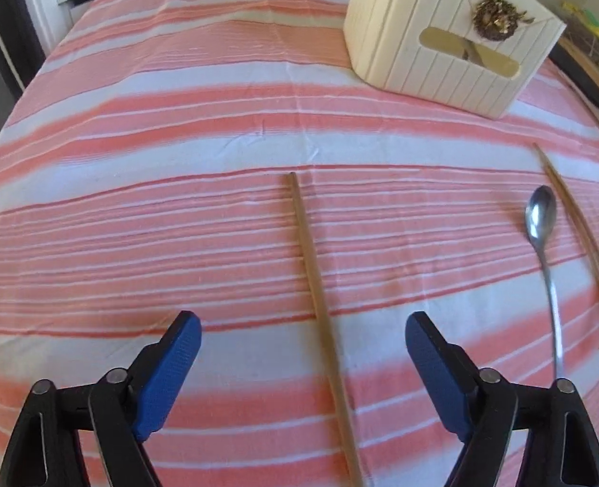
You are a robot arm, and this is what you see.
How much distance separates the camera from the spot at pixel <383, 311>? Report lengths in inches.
5 inches

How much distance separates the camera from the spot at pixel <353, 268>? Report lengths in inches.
5 inches

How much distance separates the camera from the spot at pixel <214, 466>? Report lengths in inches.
4 inches

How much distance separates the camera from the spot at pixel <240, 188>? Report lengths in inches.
6 inches

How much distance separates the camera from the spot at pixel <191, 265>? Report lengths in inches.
5 inches

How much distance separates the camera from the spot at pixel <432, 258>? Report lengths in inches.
6 inches

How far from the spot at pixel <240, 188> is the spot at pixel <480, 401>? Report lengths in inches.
6 inches

